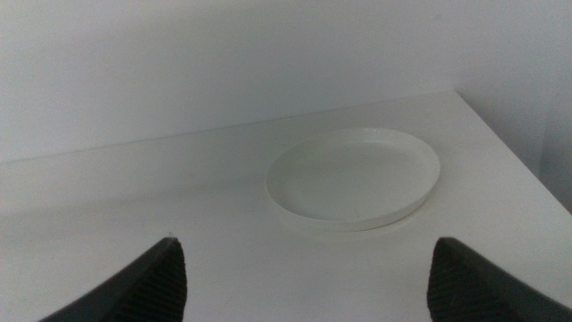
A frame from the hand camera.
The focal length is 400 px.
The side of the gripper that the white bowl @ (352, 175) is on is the right.
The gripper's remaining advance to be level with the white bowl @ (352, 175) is 32 cm.
